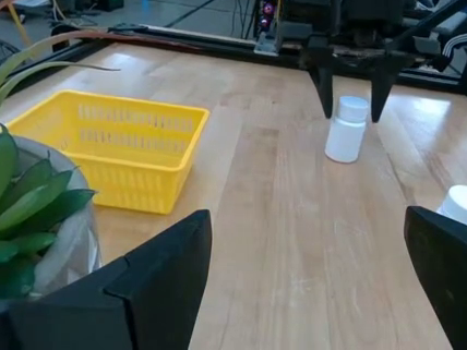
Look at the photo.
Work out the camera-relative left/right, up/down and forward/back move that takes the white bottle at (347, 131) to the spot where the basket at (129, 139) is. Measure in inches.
left by 9.2 / down by 0.4 / back by 1.2

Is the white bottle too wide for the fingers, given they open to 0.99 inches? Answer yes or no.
Yes.

